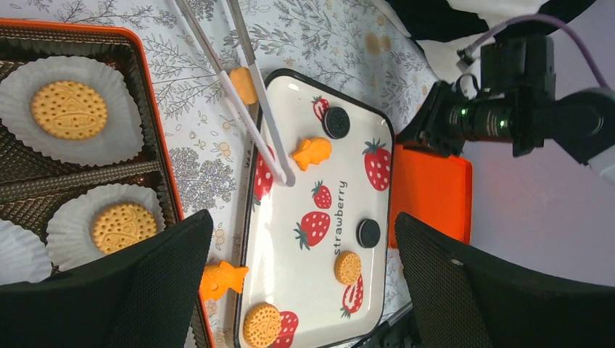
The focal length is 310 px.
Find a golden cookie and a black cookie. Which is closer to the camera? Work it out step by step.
Golden cookie: at (69, 108), depth ≈ 24.6 cm
Black cookie: at (368, 231), depth ≈ 49.1 cm
Depths: 24.6 < 49.1
Closer: golden cookie
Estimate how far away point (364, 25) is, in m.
0.52
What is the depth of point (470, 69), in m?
0.45
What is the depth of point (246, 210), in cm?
36.1
